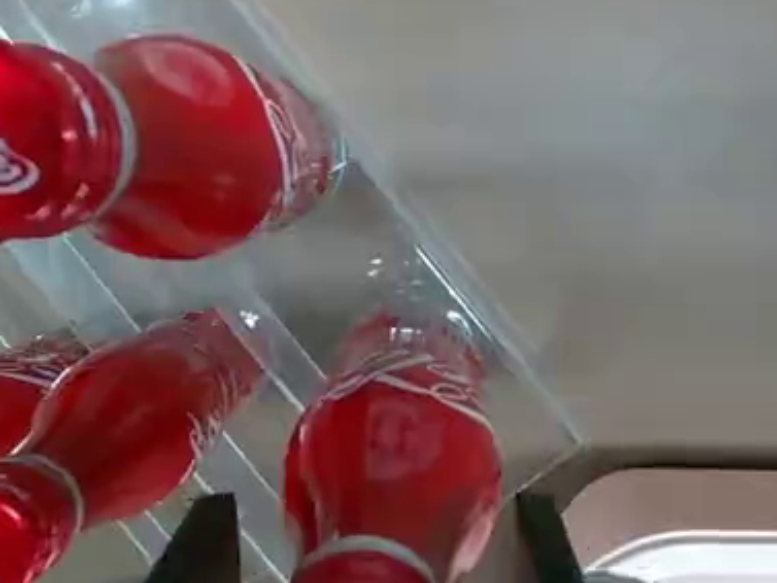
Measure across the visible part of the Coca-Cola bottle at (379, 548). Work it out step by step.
Real size ~ 3.5 cm
Edge pixels: (296, 538), (478, 561)
Apparent size = sqrt((478 - 296)**2 + (561 - 538)**2) = 183 px
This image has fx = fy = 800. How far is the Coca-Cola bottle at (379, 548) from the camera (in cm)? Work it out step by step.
Distance = focal length * real size / apparent size = 800 * 3.5 / 183 = 15.3 cm
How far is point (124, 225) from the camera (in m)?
0.146
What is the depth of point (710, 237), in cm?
43.0
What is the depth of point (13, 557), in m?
0.177
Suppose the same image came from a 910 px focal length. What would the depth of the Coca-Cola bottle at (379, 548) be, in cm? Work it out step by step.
Distance = focal length * real size / apparent size = 910 * 3.5 / 183 = 17.4 cm
